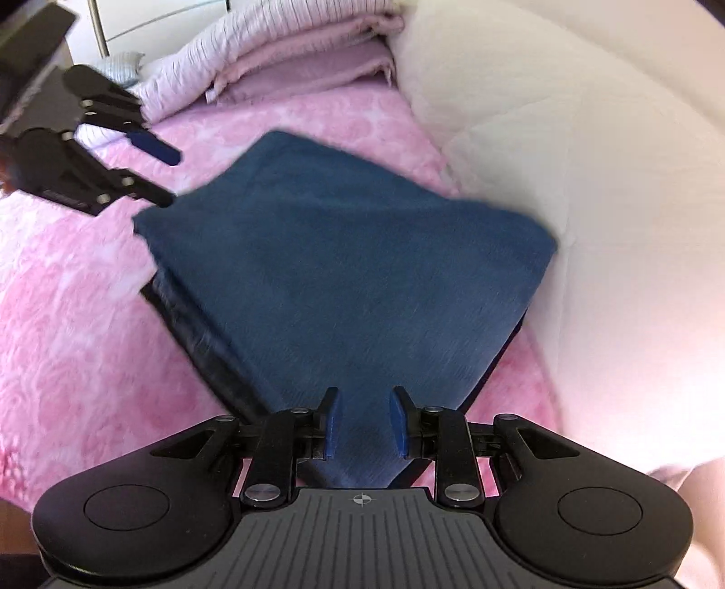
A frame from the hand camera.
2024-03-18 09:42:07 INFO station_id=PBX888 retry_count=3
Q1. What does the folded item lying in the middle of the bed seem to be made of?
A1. Fabric

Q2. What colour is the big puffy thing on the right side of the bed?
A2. It is white or cream.

Q3. How far from the camera would you say the surface at (265,53) is?
A3. 56.6 cm.

Q4. Distance from the pink patterned bedspread at (68,317) to the surface at (279,205)?
A4. 39.4 cm.

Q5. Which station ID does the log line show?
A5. The station ID in the log line is PBX888.

Q6. distance from camera to the pink patterned bedspread at (68,317)?
A6. 38.0 cm.

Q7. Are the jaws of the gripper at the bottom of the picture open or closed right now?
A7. Open

